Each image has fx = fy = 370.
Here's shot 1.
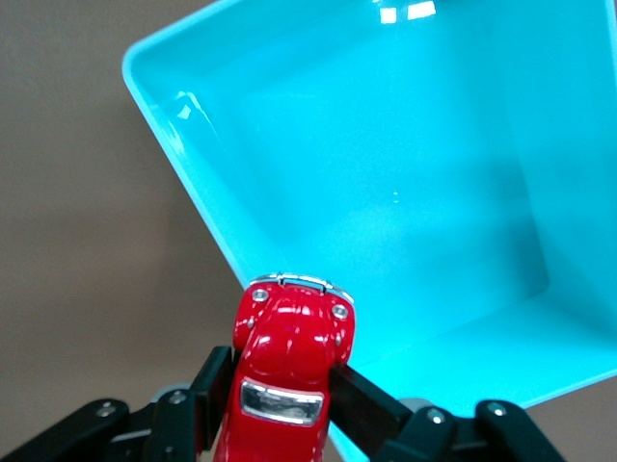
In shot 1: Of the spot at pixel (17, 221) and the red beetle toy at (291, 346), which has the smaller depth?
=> the red beetle toy at (291, 346)
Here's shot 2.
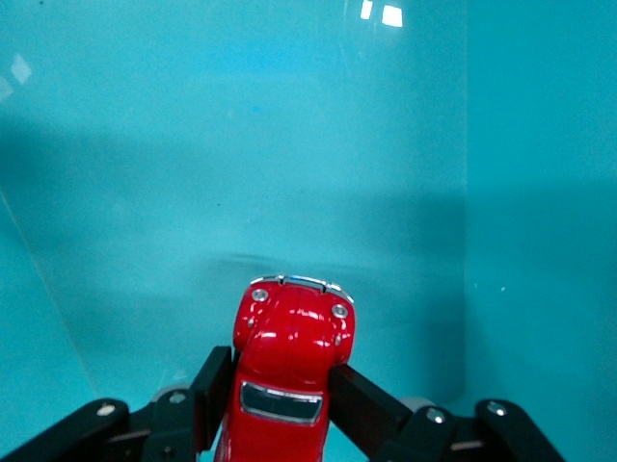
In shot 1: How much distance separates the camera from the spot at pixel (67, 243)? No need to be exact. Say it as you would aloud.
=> thirty-one centimetres
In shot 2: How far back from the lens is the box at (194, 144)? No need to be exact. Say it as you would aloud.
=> seventeen centimetres
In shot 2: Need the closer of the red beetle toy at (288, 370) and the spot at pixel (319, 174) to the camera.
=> the red beetle toy at (288, 370)
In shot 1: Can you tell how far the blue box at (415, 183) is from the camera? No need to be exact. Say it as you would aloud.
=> thirty-two centimetres
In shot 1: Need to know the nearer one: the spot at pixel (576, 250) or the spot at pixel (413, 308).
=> the spot at pixel (576, 250)
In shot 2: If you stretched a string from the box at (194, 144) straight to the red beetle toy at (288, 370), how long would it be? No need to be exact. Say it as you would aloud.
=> eleven centimetres
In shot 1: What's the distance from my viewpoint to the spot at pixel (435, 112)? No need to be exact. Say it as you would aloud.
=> thirty centimetres
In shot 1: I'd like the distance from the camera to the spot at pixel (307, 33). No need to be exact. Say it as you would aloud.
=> twenty-seven centimetres
